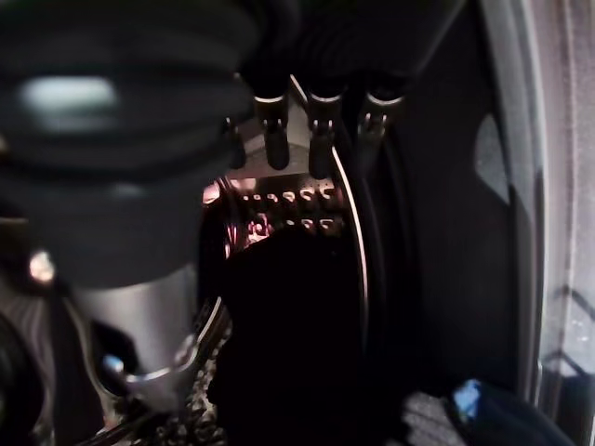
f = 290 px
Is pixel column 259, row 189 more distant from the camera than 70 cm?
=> no
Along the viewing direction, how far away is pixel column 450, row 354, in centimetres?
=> approx. 15.2 cm
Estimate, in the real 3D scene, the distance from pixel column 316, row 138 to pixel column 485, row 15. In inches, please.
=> approx. 2.7 in
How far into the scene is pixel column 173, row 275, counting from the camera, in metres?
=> approx. 0.075 m
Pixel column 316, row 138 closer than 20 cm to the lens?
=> yes
